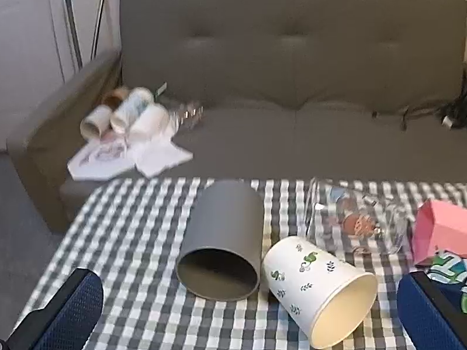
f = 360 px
### If you trim the photo inward from its left edge, which gets cut off first, the white paper cup near (322, 291) or the grey cup near (221, 246)?
the grey cup

### From which side should air be blown at the white paper cup near (322, 291) to move it away from the photo's middle, left or right?
left

